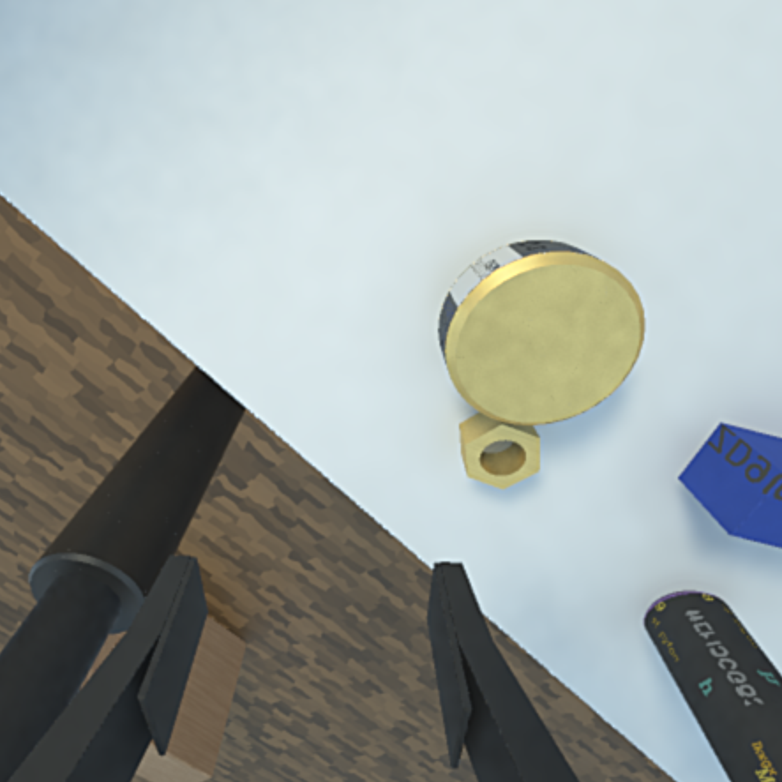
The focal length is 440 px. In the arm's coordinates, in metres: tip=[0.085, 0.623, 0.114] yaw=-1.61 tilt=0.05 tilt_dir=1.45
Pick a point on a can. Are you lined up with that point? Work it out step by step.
Can: pixel (539, 332)
Going straight down, the gripper lands at: (347, 353)
Gap right in the image ≈ 0.085 m
Gap up in the image ≈ 0.028 m
Image right, in the arm's axes = (cos(yaw), sin(yaw)) = (cos(-1.61), sin(-1.61)) = (-0.039, -0.999)
Image up, in the arm's axes = (-sin(yaw), cos(yaw)) = (0.999, -0.039)
Move = gap right · image right + gap up · image up = 0.085 · (-0.039, -0.999) + 0.028 · (0.999, -0.039) = (0.025, -0.086) m
Target = tip + move = (0.085, 0.623) + (0.025, -0.086) = (0.110, 0.537) m
Length of the move = √(0.025² + (-0.086)²) = 0.090 m
Lined up (within 0.02 m)? 0.090 ≥ 0.02, so no
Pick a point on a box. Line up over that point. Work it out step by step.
Box: pixel (761, 488)
Going straight down, the gripper lands at: (347, 353)
Gap right in the image ≈ 0.200 m
Gap up in the image ≈ -0.047 m
Image right, in the arm's axes = (cos(yaw), sin(yaw)) = (cos(-1.61), sin(-1.61)) = (-0.039, -0.999)
Image up, in the arm's axes = (-sin(yaw), cos(yaw)) = (0.999, -0.039)
Move = gap right · image right + gap up · image up = 0.200 · (-0.039, -0.999) + (-0.047) · (0.999, -0.039) = (-0.055, -0.198) m
Target = tip + move = (0.085, 0.623) + (-0.055, -0.198) = (0.030, 0.425) m
Length of the move = √((-0.055)² + (-0.198)²) = 0.205 m
Already lined up (within 0.02 m)? 0.205 ≥ 0.02, so no
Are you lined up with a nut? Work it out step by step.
Nut: pixel (502, 461)
Going straight down, the gripper lands at: (347, 353)
Gap right in the image ≈ 0.090 m
Gap up in the image ≈ -0.063 m
Image right, in the arm's axes = (cos(yaw), sin(yaw)) = (cos(-1.61), sin(-1.61)) = (-0.039, -0.999)
Image up, in the arm's axes = (-sin(yaw), cos(yaw)) = (0.999, -0.039)
Move = gap right · image right + gap up · image up = 0.090 · (-0.039, -0.999) + (-0.063) · (0.999, -0.039) = (-0.066, -0.087) m
Target = tip + move = (0.085, 0.623) + (-0.066, -0.087) = (0.019, 0.536) m
Length of the move = √((-0.066)² + (-0.087)²) = 0.109 m
Lined up (within 0.02 m)? 0.109 ≥ 0.02, so no
